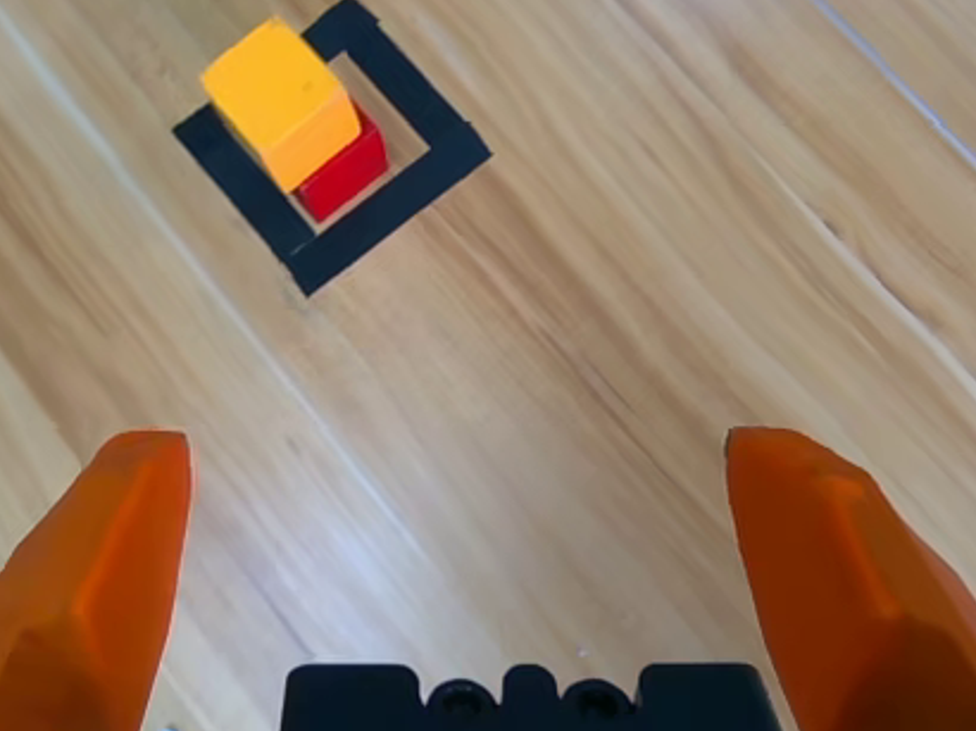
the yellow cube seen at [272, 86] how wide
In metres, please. 0.052 metres wide.
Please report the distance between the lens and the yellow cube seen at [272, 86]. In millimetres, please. Maybe 338 millimetres.
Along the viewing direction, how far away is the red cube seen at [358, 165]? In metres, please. The red cube seen at [358, 165] sits about 0.387 metres away.
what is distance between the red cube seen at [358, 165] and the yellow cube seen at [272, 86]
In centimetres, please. Roughly 5.9 centimetres.
